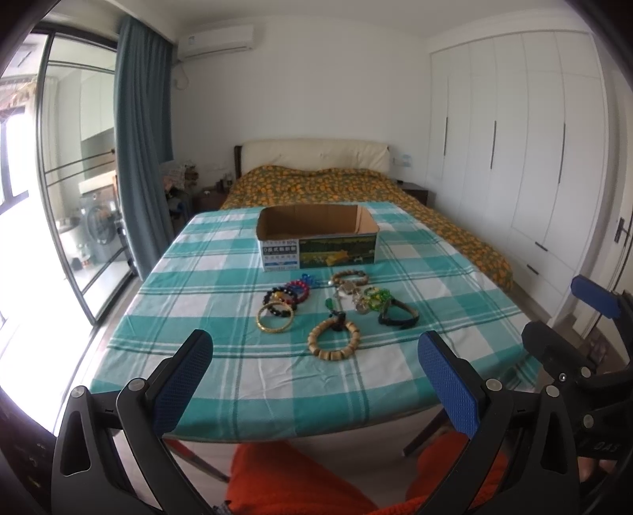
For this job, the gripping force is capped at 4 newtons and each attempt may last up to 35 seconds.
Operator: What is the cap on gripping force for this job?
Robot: The gripping force is capped at 4 newtons.
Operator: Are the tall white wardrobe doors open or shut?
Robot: They are shut.
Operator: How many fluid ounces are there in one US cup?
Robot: There are 8 US fluid ounces in one US cup.
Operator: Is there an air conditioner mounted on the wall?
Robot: Yes, there is.
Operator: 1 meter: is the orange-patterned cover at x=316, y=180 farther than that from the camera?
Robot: yes
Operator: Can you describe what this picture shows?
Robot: Several bracelets and a cardboard box lie on a table with a teal and white checked cloth in a bedroom, with black gripper arms in the foreground.
